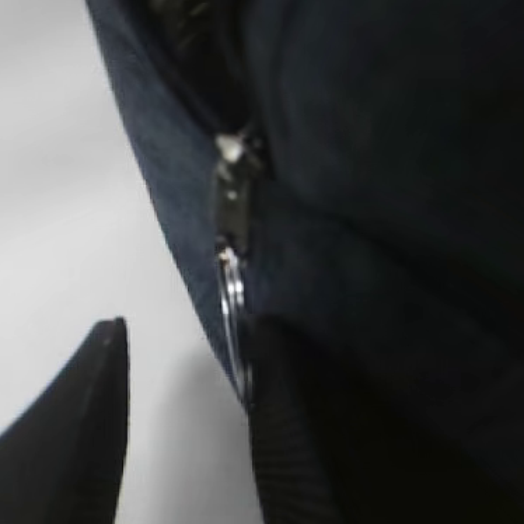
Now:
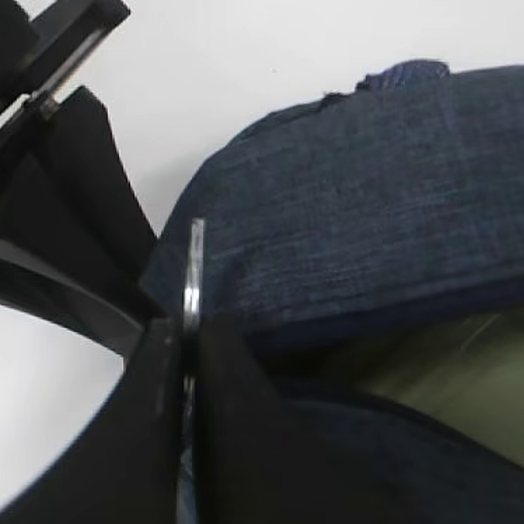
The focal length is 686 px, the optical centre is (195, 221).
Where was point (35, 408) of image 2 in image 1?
out of view
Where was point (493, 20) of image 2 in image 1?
out of view
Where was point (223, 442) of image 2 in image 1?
on the gripper
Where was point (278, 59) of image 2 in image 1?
out of view
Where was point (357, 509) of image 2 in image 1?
on the gripper
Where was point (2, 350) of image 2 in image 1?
out of view
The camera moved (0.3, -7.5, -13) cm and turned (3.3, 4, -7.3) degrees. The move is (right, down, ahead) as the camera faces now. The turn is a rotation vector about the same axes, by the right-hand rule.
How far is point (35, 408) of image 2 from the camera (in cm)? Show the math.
Match in image 1: out of view, so can't triangulate
Estimated depth ≈ 31.6 cm
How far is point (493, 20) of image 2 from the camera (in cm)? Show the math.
Match in image 1: out of view, so can't triangulate
Estimated depth ≈ 47.6 cm
